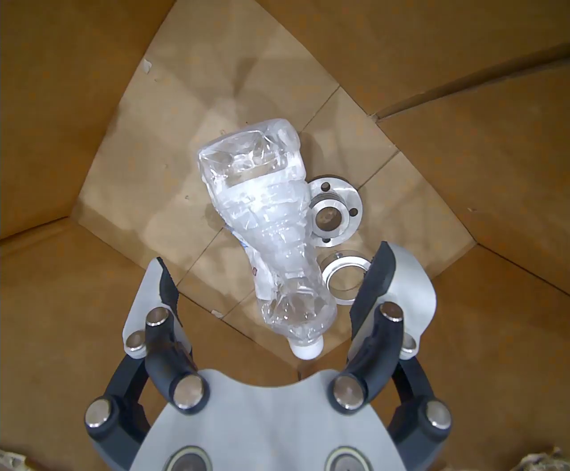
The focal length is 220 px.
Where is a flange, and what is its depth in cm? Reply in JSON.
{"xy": [335, 201], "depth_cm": 16.1}
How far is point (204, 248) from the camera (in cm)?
19.5
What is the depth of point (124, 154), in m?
0.164
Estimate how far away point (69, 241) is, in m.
0.167
